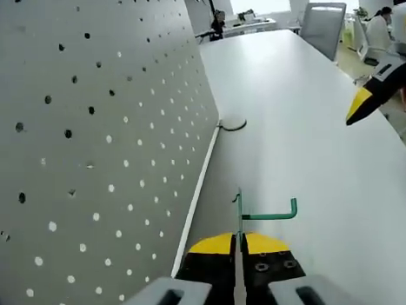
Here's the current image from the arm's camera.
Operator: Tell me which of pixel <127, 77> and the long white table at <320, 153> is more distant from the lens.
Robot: The long white table at <320, 153>.
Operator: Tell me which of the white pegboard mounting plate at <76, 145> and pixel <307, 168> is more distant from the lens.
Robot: Pixel <307, 168>.
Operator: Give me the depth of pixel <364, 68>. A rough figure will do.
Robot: 168 cm.
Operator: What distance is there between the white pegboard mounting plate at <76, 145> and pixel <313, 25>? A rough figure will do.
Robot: 126 cm.
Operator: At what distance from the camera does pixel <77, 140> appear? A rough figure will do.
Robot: 10 cm.
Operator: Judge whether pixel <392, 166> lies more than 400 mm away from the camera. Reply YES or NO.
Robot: NO.
